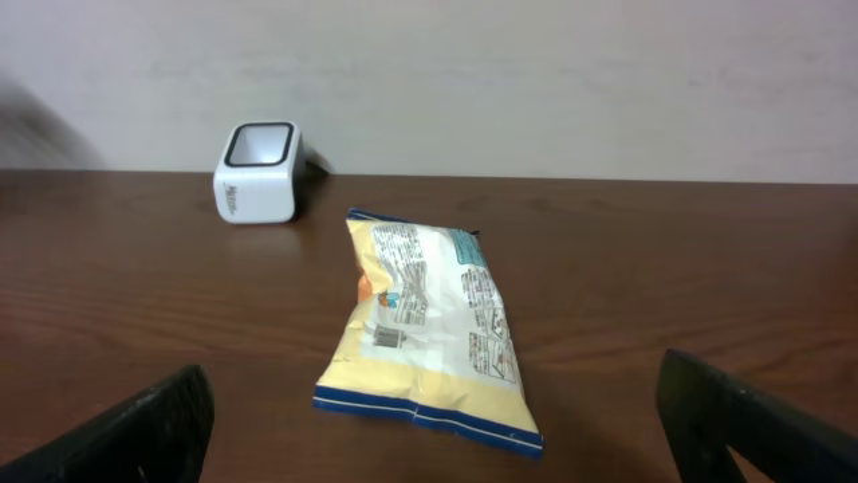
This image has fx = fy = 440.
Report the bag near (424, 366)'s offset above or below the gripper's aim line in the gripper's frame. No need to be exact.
The up/down offset of the bag near (424, 366) from the tool axis, in the gripper's own frame, is 4 inches down.
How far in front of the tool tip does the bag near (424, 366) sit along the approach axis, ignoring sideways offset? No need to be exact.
5 inches.
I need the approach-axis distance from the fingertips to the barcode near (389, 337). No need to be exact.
6 inches.
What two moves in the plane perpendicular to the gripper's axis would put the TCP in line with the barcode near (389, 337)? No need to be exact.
Shift 1 inch to the left and 4 inches down.
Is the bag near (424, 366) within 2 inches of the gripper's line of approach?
No.
